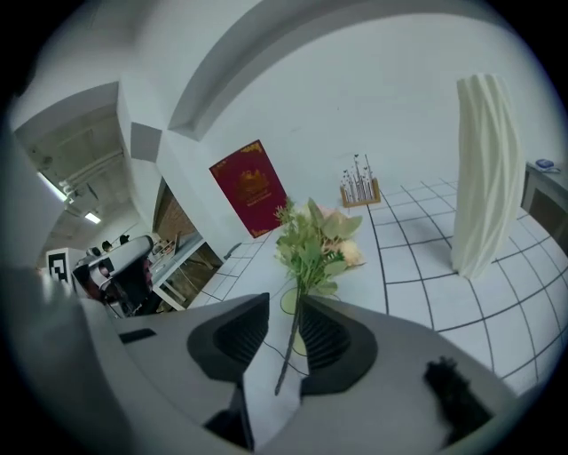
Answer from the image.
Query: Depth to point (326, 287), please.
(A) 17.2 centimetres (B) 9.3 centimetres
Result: (A) 17.2 centimetres
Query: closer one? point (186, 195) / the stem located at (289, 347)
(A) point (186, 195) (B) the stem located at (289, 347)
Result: (B) the stem located at (289, 347)
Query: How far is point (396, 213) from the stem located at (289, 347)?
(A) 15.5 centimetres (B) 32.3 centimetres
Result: (B) 32.3 centimetres
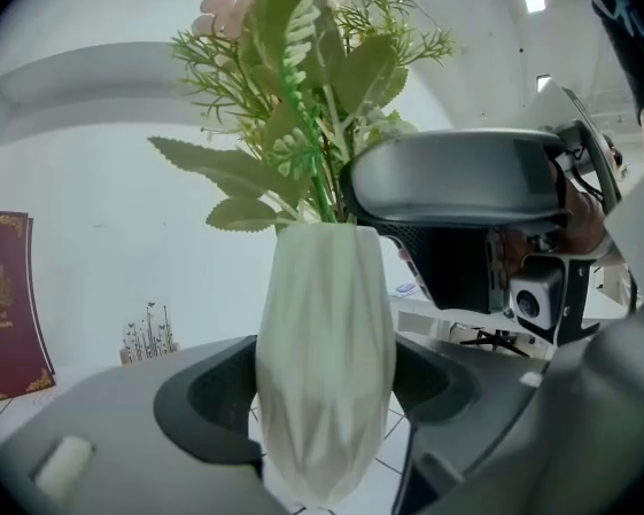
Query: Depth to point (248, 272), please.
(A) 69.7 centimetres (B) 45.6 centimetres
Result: (B) 45.6 centimetres
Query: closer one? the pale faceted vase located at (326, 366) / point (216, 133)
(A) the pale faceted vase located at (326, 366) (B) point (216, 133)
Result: (A) the pale faceted vase located at (326, 366)
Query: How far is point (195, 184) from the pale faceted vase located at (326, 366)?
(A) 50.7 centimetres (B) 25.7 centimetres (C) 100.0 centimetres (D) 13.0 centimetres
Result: (A) 50.7 centimetres
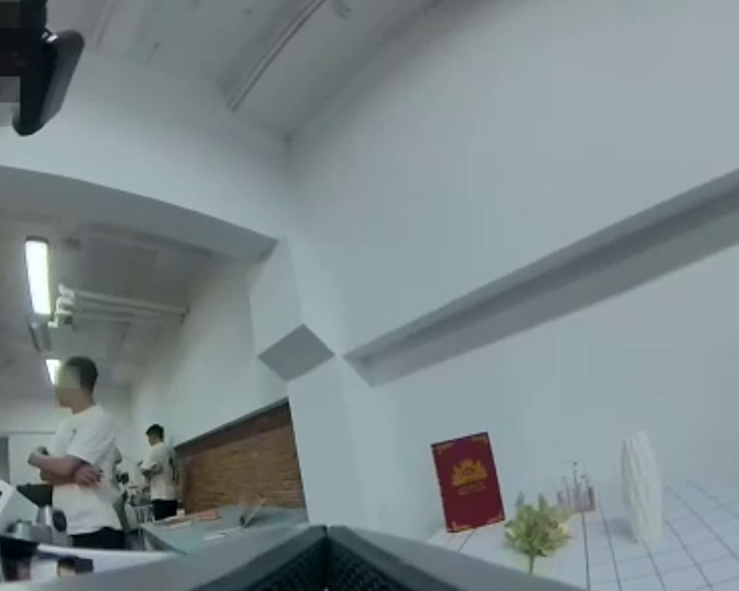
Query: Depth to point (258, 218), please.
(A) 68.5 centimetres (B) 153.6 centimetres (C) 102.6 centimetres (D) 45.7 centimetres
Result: (B) 153.6 centimetres
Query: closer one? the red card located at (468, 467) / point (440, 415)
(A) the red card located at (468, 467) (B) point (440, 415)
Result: (A) the red card located at (468, 467)
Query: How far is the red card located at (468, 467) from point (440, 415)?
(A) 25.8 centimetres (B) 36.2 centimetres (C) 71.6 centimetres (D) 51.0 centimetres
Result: (B) 36.2 centimetres
